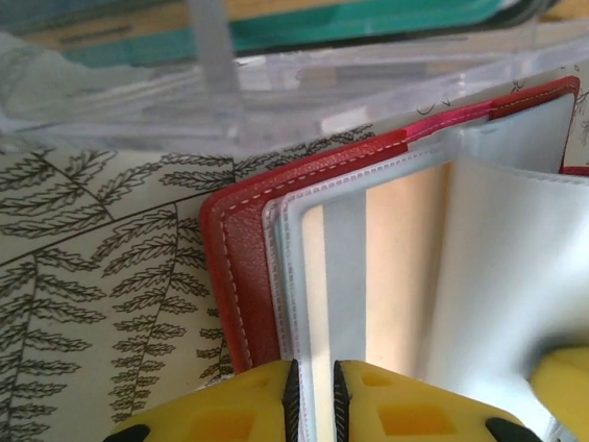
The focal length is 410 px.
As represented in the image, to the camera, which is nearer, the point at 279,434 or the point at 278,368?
the point at 279,434

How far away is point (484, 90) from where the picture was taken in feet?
0.414

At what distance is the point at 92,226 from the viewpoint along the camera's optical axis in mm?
72

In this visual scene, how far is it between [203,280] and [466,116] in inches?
3.55

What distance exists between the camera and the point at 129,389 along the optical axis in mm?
85

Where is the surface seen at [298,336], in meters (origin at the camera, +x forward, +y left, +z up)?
(0.096, -0.001, -0.027)

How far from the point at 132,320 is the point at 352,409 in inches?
1.80

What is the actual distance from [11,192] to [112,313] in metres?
0.028

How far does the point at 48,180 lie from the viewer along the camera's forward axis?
66 millimetres

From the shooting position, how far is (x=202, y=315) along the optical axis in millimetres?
90

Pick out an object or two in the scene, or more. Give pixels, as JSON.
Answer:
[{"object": "clear card box", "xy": [286, 103]}]

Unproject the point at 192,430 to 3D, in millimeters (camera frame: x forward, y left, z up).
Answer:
(65, 16, -34)

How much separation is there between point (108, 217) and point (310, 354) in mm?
57

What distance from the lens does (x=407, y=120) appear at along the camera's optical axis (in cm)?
11.0

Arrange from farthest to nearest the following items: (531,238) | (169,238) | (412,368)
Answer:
(412,368) → (531,238) → (169,238)

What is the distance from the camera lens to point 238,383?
0.251ft

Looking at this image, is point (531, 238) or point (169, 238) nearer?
point (169, 238)

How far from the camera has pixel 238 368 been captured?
91 millimetres
